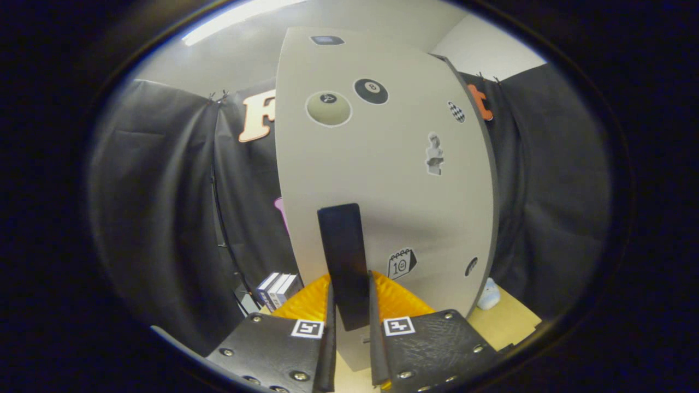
Question: camera to point [292, 307] distance pls
Answer: 88 millimeters

Question: Work out how far point [291, 271] is from point [296, 307].
Answer: 793 millimeters

Question: depth from camera for point [296, 307]
Answer: 89 millimeters

Question: Point [392, 311] from point [211, 246], distance?
Answer: 958 millimeters

Question: What is the depth value of point [392, 311]?
Answer: 85 millimeters

